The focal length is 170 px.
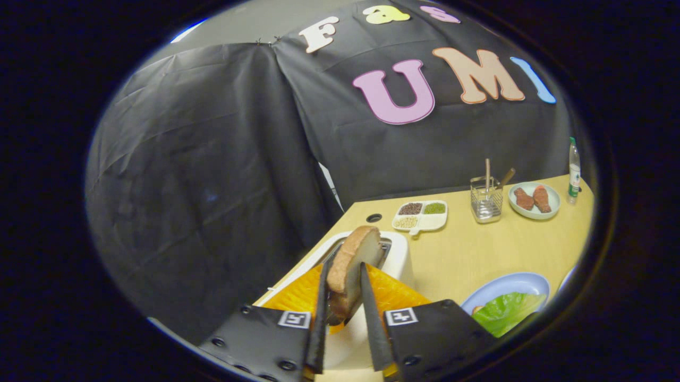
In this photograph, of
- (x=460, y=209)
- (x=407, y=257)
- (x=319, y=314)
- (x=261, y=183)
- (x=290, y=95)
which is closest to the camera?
(x=319, y=314)

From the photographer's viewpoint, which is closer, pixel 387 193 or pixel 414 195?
pixel 414 195

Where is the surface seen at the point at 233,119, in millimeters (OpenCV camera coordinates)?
(-427, -348, 505)

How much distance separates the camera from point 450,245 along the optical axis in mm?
334

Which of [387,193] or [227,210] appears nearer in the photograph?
[227,210]

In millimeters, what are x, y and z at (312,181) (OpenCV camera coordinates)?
(-149, -85, 788)

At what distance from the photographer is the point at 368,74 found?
1.865 feet

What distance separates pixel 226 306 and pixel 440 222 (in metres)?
0.798

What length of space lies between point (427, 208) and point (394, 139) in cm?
36.2

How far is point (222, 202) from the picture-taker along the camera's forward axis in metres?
0.494

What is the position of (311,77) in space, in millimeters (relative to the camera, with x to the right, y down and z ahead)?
(-170, -703, 668)

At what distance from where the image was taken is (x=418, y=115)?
579mm

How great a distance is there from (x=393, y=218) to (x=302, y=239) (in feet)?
1.436

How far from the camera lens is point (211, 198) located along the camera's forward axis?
0.465 meters

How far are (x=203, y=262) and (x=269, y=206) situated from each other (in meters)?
0.362

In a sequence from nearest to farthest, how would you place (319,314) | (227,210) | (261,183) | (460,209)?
(319,314), (460,209), (227,210), (261,183)

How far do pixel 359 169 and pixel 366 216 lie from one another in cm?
28.1

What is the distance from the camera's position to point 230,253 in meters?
0.487

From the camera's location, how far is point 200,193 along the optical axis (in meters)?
0.434

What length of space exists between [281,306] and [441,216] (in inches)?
18.98

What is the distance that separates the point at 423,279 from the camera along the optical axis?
27.7 centimetres

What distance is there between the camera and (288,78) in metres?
0.666

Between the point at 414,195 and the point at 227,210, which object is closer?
the point at 227,210
